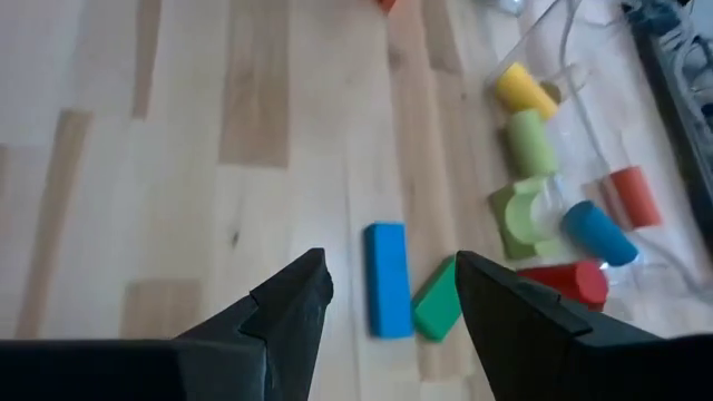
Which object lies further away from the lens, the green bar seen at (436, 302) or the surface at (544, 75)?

the surface at (544, 75)

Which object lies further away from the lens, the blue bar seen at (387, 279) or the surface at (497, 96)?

the surface at (497, 96)

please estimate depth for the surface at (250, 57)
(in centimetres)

26.5 centimetres

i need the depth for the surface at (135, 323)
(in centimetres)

18.9 centimetres

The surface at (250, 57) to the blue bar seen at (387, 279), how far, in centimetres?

18.9 centimetres

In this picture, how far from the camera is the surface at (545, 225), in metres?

0.329 metres

